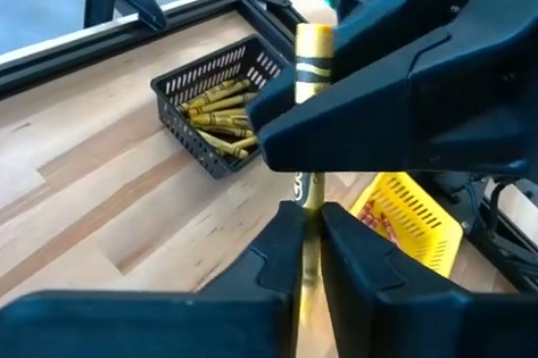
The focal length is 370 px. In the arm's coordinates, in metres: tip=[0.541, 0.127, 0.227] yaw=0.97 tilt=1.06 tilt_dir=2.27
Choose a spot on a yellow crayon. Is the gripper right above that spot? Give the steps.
Yellow crayon: at (311, 57)
Spot straight below the gripper: (313, 220)
Offset right in the image ≈ -0.020 m
Offset up in the image ≈ 0.022 m
Image right, in the arm's axes = (cos(yaw), sin(yaw)) = (cos(0.97), sin(0.97)) = (0.565, 0.825)
Image up, in the arm's axes = (-sin(yaw), cos(yaw)) = (-0.825, 0.565)
Move = offset right * image right + offset up * image up = -0.020 * (0.565, 0.825) + 0.022 * (-0.825, 0.565) = (-0.029, -0.004) m
Goal = tip + move = (0.541, 0.127) + (-0.029, -0.004) = (0.512, 0.123) m
Length of the move = sqrt((-0.029)^2 + (-0.004)^2) = 0.029 m
Lined up (within 0.02 m)? 0.029 >= 0.02, so no
